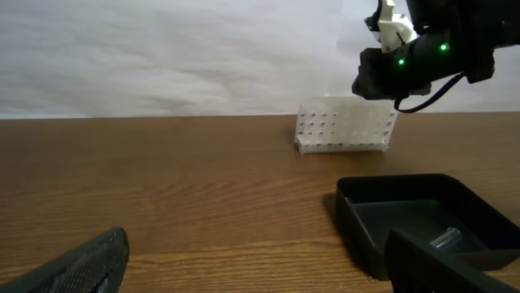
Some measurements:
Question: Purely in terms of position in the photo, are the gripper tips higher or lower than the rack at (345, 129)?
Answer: lower

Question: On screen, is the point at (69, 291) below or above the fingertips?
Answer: below

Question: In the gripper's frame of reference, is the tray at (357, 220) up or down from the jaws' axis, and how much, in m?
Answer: down: 0.136 m

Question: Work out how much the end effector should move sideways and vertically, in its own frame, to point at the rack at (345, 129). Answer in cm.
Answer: right: 14.5 cm and down: 11.5 cm

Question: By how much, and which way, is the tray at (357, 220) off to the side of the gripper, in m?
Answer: right: 0.108 m

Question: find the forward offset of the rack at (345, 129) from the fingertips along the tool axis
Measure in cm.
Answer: approximately 39.1 cm

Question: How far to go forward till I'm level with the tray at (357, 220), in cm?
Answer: approximately 17.0 cm

